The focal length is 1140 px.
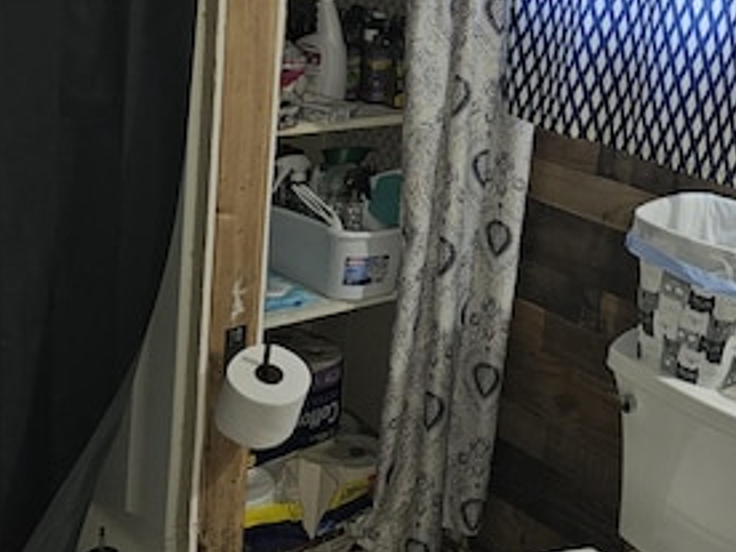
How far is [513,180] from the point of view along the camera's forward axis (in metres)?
2.33

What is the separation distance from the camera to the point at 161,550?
6.17 ft

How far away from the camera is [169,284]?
178 centimetres

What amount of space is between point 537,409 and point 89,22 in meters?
1.35

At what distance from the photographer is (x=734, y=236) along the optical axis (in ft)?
6.45

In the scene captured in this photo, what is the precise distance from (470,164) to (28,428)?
3.29ft

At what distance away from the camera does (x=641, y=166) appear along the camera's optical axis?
2.16 m

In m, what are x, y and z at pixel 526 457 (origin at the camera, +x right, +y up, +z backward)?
(0.36, -0.40, -2.58)

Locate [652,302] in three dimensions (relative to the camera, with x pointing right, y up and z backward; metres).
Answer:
(0.48, -0.05, -1.90)

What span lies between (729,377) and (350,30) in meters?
1.16

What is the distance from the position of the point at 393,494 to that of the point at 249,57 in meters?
1.16

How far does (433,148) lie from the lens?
2252mm

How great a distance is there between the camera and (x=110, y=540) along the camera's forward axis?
1934 millimetres

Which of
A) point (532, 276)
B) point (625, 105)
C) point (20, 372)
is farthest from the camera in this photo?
point (532, 276)

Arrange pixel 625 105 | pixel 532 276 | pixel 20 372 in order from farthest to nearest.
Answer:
pixel 532 276 > pixel 625 105 > pixel 20 372

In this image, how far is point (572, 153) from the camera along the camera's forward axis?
2299 mm

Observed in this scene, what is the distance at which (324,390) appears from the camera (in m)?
2.63

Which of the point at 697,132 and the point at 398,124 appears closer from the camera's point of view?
the point at 697,132

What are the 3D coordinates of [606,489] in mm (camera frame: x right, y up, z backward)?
(500, -445, -2394)

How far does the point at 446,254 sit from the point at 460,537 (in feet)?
2.31

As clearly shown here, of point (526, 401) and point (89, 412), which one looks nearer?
point (89, 412)

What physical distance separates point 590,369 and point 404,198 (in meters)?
0.53

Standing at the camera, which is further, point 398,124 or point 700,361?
point 398,124
